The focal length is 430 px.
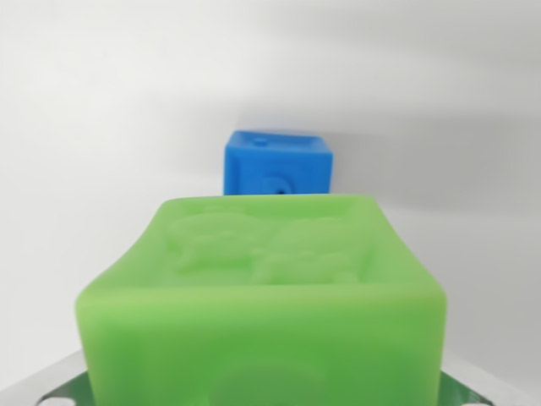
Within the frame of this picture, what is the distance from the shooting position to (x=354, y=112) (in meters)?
0.254

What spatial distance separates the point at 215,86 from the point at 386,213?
5.15 inches

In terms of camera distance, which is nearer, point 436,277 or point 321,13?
point 321,13

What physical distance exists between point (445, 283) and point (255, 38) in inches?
7.72

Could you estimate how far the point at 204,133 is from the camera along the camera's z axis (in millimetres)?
258

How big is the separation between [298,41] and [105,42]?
0.109 meters

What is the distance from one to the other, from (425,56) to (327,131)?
2.70 inches

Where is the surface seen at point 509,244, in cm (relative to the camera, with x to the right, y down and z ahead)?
(14.9, 2.5, 27.7)

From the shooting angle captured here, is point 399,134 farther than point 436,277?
No

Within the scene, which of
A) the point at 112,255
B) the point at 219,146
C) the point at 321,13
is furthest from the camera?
the point at 112,255

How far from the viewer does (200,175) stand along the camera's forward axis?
26.5 centimetres

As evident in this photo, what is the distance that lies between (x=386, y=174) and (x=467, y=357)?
0.146m

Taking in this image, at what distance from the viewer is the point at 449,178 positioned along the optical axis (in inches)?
10.42

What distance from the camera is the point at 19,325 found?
29.6 centimetres

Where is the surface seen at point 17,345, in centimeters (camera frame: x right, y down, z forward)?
(-18.1, 9.8, 30.0)

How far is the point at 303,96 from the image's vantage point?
9.90 inches

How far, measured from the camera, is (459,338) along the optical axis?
0.296m

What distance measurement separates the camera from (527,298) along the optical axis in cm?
28.7

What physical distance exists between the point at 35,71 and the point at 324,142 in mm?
172

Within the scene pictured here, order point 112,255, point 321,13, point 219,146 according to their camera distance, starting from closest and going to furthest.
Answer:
point 321,13 < point 219,146 < point 112,255

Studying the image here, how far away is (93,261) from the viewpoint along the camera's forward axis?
28.2 centimetres

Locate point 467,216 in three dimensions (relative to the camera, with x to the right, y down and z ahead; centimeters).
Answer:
(12.0, 0.8, 27.1)

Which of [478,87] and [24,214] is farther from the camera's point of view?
[24,214]
